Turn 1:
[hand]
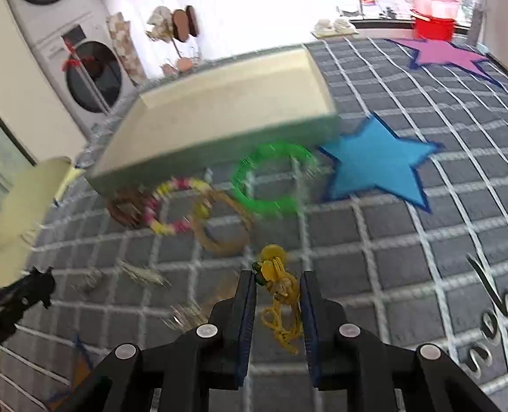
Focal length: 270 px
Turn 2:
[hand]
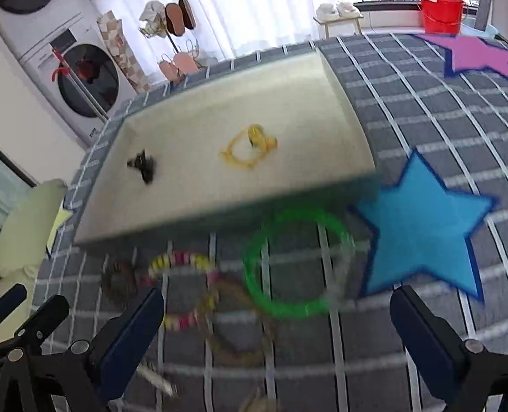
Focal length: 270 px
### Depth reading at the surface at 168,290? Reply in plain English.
The distance from the camera to the surface at 168,290 is 8.0 inches.

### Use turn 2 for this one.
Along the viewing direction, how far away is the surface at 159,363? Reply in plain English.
The image puts the surface at 159,363 at a depth of 6.7 inches.

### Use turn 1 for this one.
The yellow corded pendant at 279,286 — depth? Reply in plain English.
The z-distance from the camera to the yellow corded pendant at 279,286 is 4.7 inches.

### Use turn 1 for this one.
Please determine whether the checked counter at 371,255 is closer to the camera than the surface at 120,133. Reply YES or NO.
YES.

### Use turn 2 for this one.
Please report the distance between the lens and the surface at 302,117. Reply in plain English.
Looking through the camera, the surface at 302,117 is about 10.3 inches away.

